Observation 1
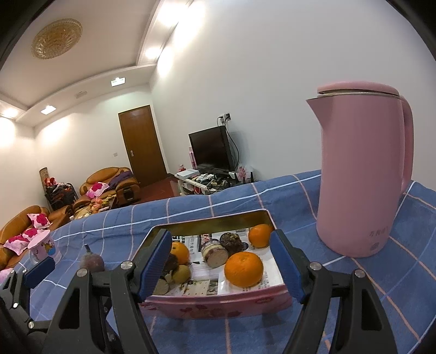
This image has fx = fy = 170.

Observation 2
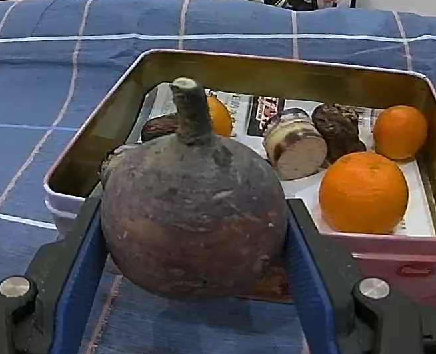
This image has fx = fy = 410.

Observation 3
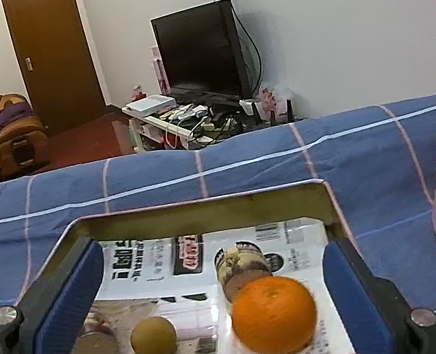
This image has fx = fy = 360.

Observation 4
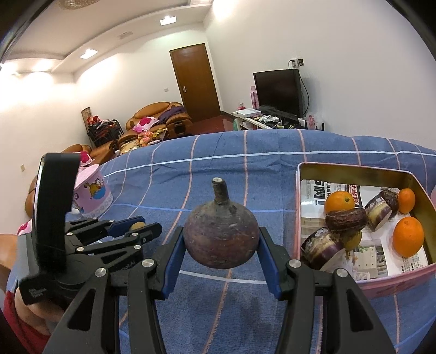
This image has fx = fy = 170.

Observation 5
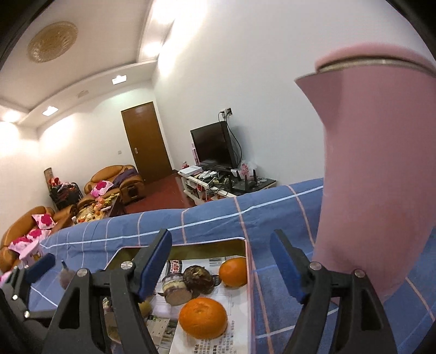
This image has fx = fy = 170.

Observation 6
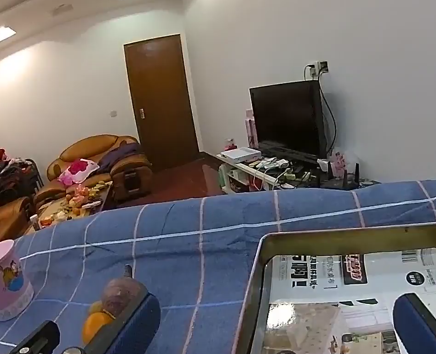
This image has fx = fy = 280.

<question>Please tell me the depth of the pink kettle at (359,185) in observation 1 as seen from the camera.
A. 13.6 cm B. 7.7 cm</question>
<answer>A. 13.6 cm</answer>
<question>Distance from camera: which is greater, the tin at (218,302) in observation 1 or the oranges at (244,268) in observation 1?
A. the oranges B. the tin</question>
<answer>A. the oranges</answer>
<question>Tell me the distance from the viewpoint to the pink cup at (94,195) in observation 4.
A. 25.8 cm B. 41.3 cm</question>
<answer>A. 25.8 cm</answer>
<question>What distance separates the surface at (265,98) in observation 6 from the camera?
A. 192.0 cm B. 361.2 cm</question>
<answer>A. 192.0 cm</answer>
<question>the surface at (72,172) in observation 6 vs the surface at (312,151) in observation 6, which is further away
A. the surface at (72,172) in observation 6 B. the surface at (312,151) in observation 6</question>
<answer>A. the surface at (72,172) in observation 6</answer>
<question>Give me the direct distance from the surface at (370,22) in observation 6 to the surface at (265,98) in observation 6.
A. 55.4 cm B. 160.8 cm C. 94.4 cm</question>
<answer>C. 94.4 cm</answer>
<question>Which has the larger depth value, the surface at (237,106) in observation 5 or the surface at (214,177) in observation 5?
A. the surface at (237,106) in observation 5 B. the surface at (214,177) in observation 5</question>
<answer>B. the surface at (214,177) in observation 5</answer>
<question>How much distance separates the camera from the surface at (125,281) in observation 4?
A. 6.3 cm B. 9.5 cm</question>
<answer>A. 6.3 cm</answer>
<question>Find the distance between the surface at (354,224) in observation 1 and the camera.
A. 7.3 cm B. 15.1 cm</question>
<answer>B. 15.1 cm</answer>
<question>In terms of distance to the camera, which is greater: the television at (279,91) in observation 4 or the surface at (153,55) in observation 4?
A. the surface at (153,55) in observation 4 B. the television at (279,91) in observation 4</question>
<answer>A. the surface at (153,55) in observation 4</answer>
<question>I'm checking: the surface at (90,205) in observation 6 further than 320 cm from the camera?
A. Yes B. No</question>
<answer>B. No</answer>
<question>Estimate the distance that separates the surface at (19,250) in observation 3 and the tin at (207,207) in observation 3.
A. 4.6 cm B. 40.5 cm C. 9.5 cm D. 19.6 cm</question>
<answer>D. 19.6 cm</answer>
